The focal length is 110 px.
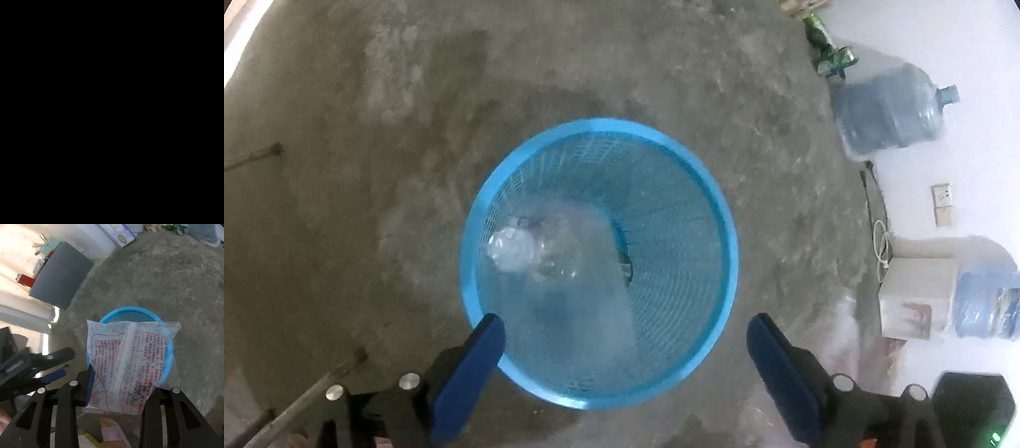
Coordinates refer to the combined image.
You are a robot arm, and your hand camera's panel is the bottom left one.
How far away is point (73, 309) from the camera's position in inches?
32.61

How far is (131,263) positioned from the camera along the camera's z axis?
1.990 feet

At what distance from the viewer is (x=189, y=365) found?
32.2 cm

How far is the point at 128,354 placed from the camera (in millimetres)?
86

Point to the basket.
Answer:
(169, 360)

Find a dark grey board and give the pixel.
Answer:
(61, 275)

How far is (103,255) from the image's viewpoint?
82.5 cm

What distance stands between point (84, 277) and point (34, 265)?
0.546 meters

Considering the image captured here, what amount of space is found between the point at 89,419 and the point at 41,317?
3.287 feet

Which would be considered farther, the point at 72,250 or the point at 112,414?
the point at 72,250

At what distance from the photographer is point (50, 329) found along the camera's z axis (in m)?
1.001

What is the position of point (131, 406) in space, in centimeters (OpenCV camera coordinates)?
(1.6, 5.5, 6.8)

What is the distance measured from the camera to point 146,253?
21.82 inches

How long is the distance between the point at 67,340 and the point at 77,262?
68.8 cm

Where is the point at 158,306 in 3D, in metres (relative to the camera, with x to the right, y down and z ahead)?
(0.216, -0.135, 0.449)

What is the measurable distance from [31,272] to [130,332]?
104.8 centimetres

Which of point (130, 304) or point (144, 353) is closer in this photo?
point (144, 353)

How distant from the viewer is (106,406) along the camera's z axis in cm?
7.7

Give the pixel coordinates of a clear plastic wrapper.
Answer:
[132,358]

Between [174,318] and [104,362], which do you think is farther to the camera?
[174,318]
